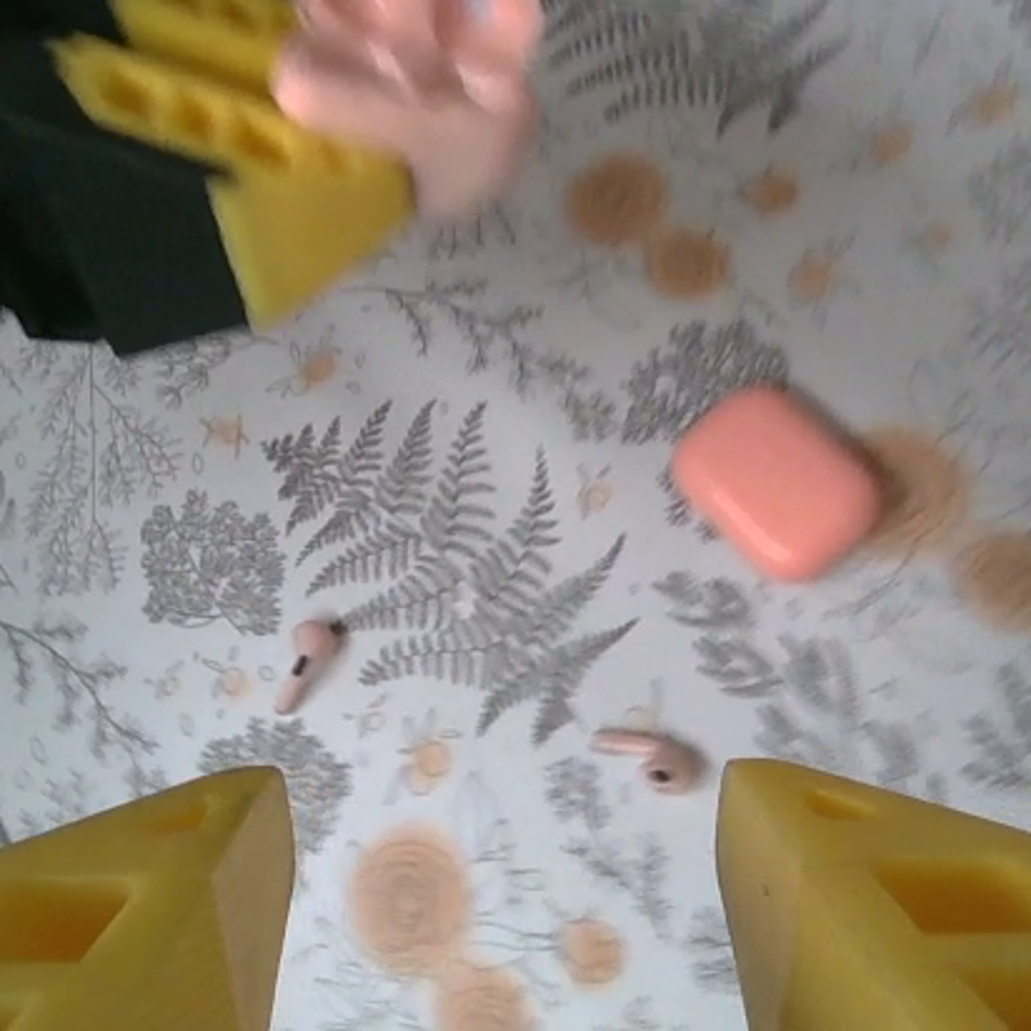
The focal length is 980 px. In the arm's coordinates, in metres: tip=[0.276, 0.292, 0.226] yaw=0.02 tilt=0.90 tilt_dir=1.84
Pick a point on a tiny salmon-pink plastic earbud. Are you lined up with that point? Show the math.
Tiny salmon-pink plastic earbud: at (671, 766)
Going straight down, the gripper lands at: (719, 846)
Offset right in the image ~ -0.011 m
Offset up in the image ~ 0.021 m
Image right, in the arm's axes = (cos(yaw), sin(yaw)) = (cos(0.02), sin(0.02)) = (1.000, 0.020)
Image up, in the arm's axes = (-sin(yaw), cos(yaw)) = (-0.020, 1.000)
Move = offset right * image right + offset up * image up = -0.011 * (1.000, 0.020) + 0.021 * (-0.020, 1.000) = (-0.011, 0.021) m
New position = tip + move = (0.276, 0.292) + (-0.011, 0.021) = (0.265, 0.313) m
Distance to move = sqrt((-0.011)**2 + 0.021**2) = 0.024 m
Lined up (within 0.02 m)? 0.024 >= 0.02, so no
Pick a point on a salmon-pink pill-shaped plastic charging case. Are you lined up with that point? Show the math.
Salmon-pink pill-shaped plastic charging case: at (761, 466)
Going straight down, the gripper lands at: (719, 846)
Offset right in the image ~ 0.026 m
Offset up in the image ~ 0.104 m
Image right, in the arm's axes = (cos(yaw), sin(yaw)) = (cos(0.02), sin(0.02)) = (1.000, 0.020)
Image up, in the arm's axes = (-sin(yaw), cos(yaw)) = (-0.020, 1.000)
Move = offset right * image right + offset up * image up = 0.026 * (1.000, 0.020) + 0.104 * (-0.020, 1.000) = (0.024, 0.105) m
New position = tip + move = (0.276, 0.292) + (0.024, 0.105) = (0.300, 0.397) m
Distance to move = sqrt(0.024**2 + 0.105**2) = 0.108 m
Lined up (within 0.02 m)? 0.108 >= 0.02, so no
